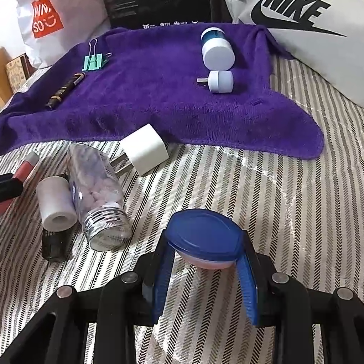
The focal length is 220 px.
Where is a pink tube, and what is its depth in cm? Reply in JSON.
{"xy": [21, 172], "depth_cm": 16.5}
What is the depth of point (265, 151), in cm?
16.9
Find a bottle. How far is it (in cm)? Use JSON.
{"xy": [98, 193], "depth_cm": 13.0}
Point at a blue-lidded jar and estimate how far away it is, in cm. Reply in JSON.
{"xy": [204, 235], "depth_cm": 9.3}
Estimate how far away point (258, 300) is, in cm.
6.6
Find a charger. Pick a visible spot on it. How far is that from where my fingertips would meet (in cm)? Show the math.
Where the fingertips would meet: pixel (206, 241), depth ~ 12.9 cm
Charger: pixel (143, 149), depth ~ 15.4 cm
Forward = object depth - fingertip depth = 15.4 - 12.9 = 2.5 cm
Right of the fingertips ~ -4.6 cm
Down from the fingertips ~ -6.0 cm
Straight-line distance = sqrt(forward**2 + right**2 + down**2) = sqrt(2.5**2 + (-4.6)**2 + (-6.0)**2) = 8.0 cm
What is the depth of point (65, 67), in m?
0.28
